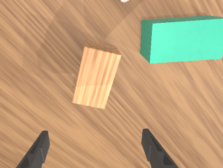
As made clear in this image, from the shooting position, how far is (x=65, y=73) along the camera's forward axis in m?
0.274

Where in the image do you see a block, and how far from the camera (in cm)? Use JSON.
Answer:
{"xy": [96, 74], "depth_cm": 23.2}

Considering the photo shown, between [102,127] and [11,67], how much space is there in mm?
190

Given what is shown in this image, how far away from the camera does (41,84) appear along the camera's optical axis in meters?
0.277

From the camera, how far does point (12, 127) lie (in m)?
0.307

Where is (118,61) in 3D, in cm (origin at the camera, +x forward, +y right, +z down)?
(22.8, 0.8, -3.0)

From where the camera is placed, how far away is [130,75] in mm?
288

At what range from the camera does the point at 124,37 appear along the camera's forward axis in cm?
26.0

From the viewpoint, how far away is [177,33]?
218 mm

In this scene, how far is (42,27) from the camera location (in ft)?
0.785

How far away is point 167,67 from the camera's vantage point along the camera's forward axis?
289mm

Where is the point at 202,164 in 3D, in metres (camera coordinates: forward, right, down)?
(0.397, 0.190, 0.172)
